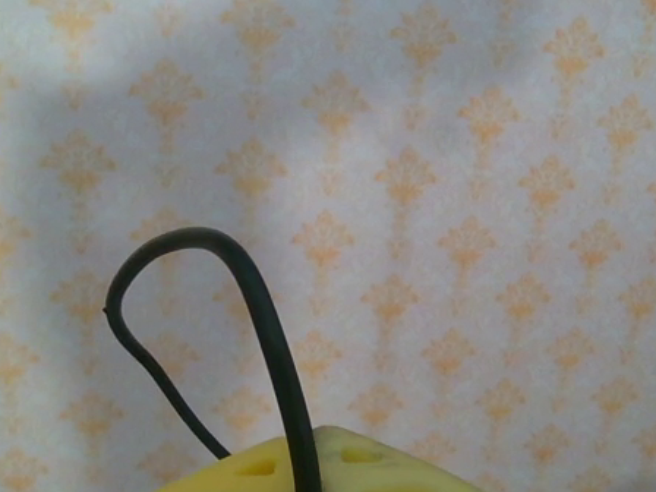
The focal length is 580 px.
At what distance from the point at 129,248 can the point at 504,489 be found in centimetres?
51.0

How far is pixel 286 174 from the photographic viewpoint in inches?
20.09

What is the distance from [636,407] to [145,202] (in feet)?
1.951

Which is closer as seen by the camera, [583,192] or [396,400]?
[583,192]

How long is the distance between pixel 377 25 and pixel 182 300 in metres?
0.298

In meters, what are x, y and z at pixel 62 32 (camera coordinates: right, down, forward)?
(-0.206, -0.165, 0.438)

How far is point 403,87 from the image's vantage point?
0.506 m

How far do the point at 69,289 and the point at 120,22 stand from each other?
0.759 ft

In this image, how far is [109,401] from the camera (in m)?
0.546

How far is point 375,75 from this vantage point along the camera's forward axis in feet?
1.634

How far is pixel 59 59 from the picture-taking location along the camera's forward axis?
44.4 cm

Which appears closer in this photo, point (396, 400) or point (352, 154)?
point (352, 154)

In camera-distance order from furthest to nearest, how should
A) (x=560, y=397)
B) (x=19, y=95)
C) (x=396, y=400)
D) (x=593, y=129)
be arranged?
1. (x=560, y=397)
2. (x=396, y=400)
3. (x=593, y=129)
4. (x=19, y=95)

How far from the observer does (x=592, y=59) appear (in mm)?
531

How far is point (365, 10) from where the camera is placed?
0.479 m

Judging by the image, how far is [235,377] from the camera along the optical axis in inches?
22.22

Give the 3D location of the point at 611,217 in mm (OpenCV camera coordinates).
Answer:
(286, -29, 589)
